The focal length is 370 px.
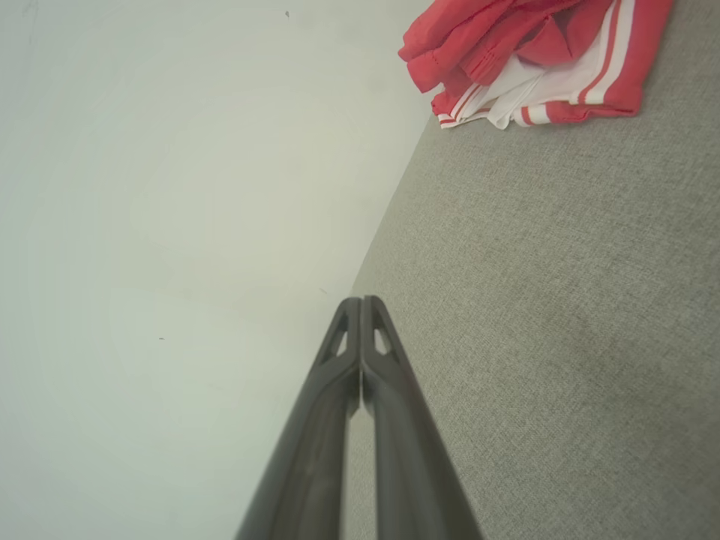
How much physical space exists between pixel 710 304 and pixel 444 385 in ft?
0.425

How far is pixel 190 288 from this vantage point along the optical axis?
60.7 centimetres

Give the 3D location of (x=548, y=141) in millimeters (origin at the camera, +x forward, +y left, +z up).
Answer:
(187, -98, 67)

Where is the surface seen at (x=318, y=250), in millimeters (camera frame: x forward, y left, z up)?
(605, 68, 32)

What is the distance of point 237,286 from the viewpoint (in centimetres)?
61.6

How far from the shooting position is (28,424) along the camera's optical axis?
0.691m

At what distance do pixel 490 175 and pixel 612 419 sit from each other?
148 mm

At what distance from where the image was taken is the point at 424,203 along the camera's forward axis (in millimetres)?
298

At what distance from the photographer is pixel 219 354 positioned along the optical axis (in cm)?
67.2

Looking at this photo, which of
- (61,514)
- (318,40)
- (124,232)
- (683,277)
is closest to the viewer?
(683,277)

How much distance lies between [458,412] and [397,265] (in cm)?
14.2

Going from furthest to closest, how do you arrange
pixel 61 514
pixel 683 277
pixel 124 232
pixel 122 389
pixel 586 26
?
pixel 61 514 → pixel 122 389 → pixel 124 232 → pixel 586 26 → pixel 683 277

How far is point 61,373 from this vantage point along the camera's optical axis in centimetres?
64.9

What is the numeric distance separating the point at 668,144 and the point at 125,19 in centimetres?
56.3

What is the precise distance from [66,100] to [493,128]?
53.0 centimetres

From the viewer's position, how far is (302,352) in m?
0.691

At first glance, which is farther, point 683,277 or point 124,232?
point 124,232

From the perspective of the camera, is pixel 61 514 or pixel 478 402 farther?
pixel 61 514

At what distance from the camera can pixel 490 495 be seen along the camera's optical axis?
0.163 metres

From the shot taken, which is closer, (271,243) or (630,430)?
(630,430)

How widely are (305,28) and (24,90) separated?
36.1cm

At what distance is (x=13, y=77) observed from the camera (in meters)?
0.447

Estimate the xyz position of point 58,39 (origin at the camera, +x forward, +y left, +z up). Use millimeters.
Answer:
(437, 365, 279)
